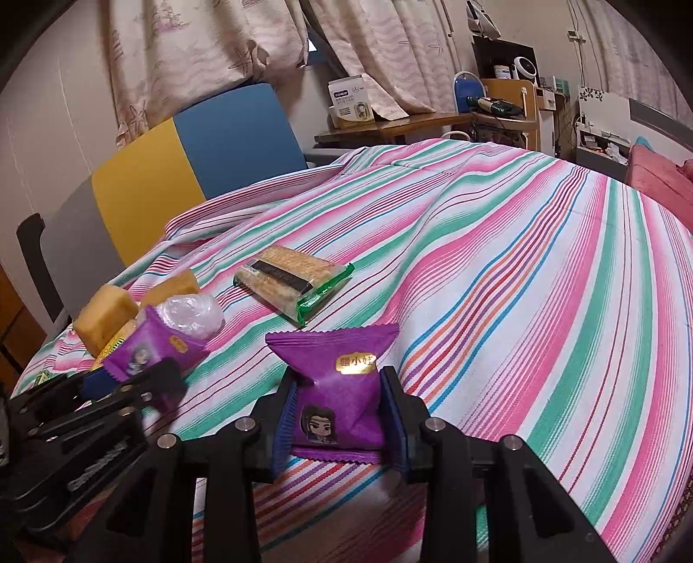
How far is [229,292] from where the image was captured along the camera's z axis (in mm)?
234

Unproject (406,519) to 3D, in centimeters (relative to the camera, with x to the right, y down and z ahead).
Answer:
(2.5, 8.1, 7.3)

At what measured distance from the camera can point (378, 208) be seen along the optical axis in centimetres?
27.7

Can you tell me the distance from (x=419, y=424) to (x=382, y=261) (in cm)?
14.7

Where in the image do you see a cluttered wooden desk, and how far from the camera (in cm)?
[412, 121], 77.6 cm

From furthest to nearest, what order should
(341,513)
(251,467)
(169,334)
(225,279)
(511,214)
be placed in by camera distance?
(225,279)
(511,214)
(169,334)
(341,513)
(251,467)

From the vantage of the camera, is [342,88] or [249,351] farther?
[342,88]

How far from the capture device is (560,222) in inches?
7.08

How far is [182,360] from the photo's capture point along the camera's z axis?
0.15 metres

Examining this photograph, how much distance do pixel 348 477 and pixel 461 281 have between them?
0.13m

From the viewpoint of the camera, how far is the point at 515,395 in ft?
0.31

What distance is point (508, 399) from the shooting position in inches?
3.72

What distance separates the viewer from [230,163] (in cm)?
73.6

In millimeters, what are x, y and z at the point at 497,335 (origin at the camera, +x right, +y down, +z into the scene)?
(82, 17, 121)

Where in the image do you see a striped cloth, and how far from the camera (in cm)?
(541,281), 13.8 cm

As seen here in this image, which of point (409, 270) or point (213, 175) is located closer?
point (409, 270)

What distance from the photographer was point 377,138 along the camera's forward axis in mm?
739

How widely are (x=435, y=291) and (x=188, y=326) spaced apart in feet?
0.56

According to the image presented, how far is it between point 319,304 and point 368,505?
13.2 centimetres
